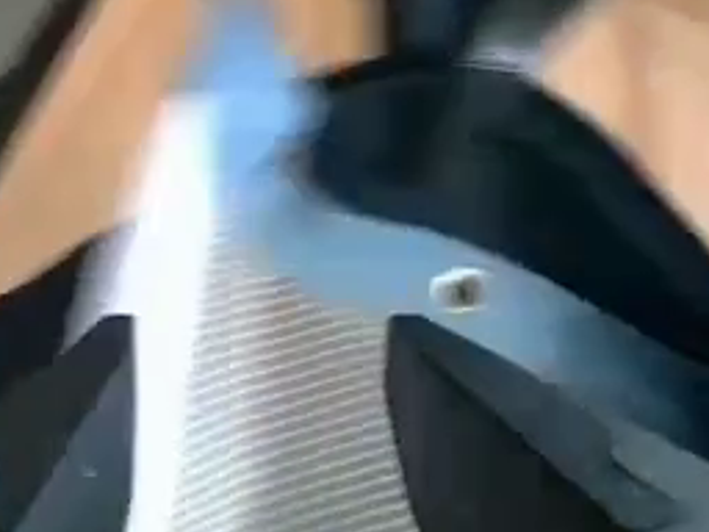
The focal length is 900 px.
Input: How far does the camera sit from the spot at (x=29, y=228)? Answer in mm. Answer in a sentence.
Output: The spot at (x=29, y=228) sits 330 mm from the camera.
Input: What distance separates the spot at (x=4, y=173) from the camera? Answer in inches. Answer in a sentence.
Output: The spot at (x=4, y=173) appears at a camera distance of 13.3 in.
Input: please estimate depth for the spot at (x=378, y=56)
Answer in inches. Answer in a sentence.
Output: The spot at (x=378, y=56) has a depth from the camera of 8.7 in.
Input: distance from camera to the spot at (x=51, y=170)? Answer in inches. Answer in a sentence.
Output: From where the picture was taken, the spot at (x=51, y=170) is about 13.6 in away.
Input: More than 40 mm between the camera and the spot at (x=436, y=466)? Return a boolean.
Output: true
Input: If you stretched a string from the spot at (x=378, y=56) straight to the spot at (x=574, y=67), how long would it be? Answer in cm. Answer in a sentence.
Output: The distance of the spot at (x=378, y=56) from the spot at (x=574, y=67) is about 26.8 cm.
